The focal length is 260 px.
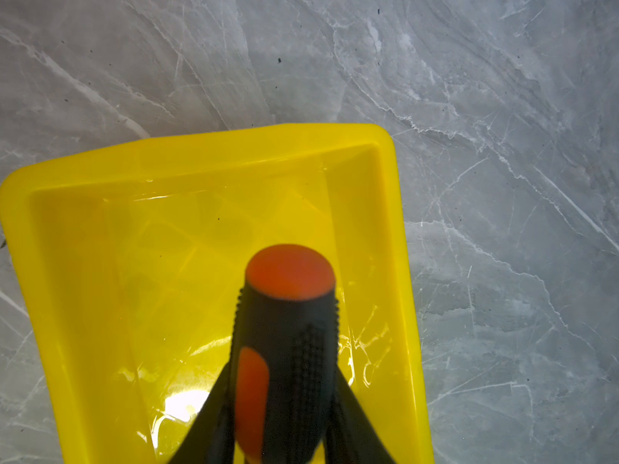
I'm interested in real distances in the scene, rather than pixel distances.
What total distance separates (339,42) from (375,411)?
274mm

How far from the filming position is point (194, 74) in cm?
17.8

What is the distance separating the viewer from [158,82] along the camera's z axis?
170mm

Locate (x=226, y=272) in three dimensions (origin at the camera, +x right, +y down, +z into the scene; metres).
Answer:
(-0.062, 0.028, 0.186)

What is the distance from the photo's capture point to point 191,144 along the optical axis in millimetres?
112

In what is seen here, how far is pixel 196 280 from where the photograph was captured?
0.179 m

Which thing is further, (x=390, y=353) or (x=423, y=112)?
(x=423, y=112)

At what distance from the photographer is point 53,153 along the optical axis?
0.150 meters

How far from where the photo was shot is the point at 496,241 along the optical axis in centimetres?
28.2

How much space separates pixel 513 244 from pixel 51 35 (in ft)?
1.373

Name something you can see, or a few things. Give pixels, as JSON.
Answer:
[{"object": "handle", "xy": [288, 341]}]

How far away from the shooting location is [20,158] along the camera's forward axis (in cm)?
14.4

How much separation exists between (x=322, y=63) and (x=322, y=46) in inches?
0.50

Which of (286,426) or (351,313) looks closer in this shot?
(286,426)

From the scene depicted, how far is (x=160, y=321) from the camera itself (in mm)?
172

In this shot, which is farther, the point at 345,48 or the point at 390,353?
the point at 345,48

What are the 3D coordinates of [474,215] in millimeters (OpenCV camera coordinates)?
(159, -16, 271)

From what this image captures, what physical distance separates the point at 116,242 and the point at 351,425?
17.1 centimetres
